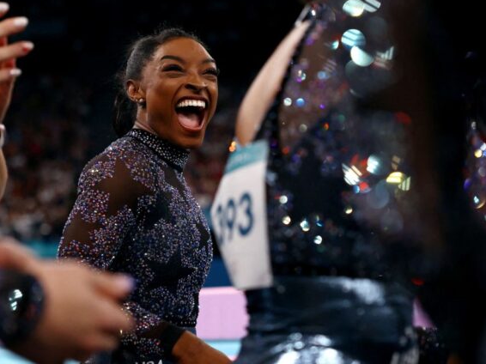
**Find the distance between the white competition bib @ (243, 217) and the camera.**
Close to 1.69 m.

